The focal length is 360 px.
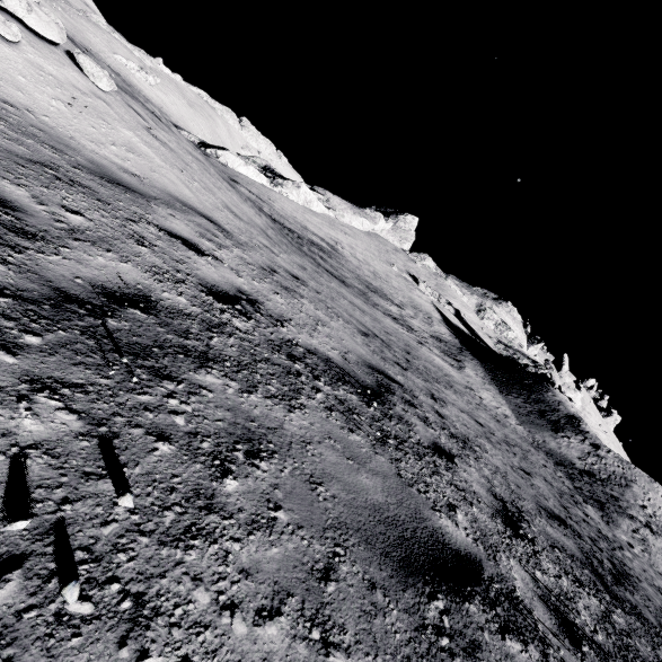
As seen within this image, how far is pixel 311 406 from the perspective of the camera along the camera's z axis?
3.06 meters

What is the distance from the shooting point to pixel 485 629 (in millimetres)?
2004

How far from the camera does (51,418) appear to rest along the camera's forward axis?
135cm

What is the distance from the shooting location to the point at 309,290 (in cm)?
789

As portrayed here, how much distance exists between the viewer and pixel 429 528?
2.57m

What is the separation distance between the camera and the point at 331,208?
39102 millimetres

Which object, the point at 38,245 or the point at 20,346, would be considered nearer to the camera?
the point at 20,346

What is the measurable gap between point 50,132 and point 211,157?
24322 mm

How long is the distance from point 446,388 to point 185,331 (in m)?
10.4

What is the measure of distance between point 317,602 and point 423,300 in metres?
35.1

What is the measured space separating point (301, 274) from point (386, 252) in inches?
1312

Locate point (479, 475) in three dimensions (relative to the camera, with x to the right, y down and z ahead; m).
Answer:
(2.08, 2.01, 5.04)

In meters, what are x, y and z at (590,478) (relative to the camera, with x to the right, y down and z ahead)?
(11.68, 6.64, 16.36)

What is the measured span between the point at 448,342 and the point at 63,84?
2564 centimetres

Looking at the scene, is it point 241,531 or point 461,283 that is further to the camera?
point 461,283

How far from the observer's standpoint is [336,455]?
2.60m

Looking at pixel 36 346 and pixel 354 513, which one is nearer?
pixel 36 346

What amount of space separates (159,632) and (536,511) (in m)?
6.35

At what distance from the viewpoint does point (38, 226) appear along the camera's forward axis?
247 cm

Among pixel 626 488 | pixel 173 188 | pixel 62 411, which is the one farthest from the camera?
pixel 626 488

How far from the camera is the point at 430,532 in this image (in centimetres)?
252

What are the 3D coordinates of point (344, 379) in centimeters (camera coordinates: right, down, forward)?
(17, 59, 441)

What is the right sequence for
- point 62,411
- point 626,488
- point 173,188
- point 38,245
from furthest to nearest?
point 626,488 → point 173,188 → point 38,245 → point 62,411
